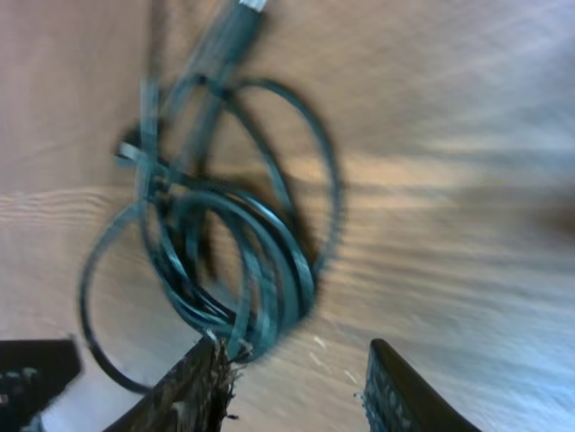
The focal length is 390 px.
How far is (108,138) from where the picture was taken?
0.28 m

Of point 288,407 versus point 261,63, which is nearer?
point 261,63

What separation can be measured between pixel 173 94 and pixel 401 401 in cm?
19.8

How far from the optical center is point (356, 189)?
14.7 cm

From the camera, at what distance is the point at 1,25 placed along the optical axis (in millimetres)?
388

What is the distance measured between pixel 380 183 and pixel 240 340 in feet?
0.37

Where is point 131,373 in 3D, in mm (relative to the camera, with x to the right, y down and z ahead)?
(-141, 143, 356)

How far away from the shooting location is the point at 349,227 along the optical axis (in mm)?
154

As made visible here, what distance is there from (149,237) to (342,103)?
161 millimetres

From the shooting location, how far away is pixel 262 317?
0.608 ft

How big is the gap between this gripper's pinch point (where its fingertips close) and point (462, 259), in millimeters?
65

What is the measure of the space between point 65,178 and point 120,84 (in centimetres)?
15.3

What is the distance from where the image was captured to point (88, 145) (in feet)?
1.01

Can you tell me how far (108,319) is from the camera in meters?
0.37

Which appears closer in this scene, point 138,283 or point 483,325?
point 483,325

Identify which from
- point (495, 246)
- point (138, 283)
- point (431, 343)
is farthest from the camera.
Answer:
point (138, 283)

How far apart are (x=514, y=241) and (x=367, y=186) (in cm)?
5.2

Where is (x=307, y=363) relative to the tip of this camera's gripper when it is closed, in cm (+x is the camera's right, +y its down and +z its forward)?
(0.6, 3.7, 9.4)

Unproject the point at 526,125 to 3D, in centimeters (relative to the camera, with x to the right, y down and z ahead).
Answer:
(6.6, -2.5, 10.4)

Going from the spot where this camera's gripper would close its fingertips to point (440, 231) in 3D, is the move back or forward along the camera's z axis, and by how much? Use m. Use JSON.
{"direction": "forward", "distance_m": 0.033}

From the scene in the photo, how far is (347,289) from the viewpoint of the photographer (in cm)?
16.1

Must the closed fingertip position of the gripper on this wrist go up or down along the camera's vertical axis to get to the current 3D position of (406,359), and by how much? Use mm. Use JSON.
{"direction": "down", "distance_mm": 21}

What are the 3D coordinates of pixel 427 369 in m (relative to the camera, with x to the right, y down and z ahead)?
(0.052, 0.057, 0.143)

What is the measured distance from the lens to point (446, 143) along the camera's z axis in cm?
12.0

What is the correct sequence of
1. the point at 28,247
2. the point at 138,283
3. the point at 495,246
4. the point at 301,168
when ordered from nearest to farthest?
the point at 495,246 → the point at 301,168 → the point at 138,283 → the point at 28,247

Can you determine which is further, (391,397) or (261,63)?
(261,63)

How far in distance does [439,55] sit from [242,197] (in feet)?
0.33
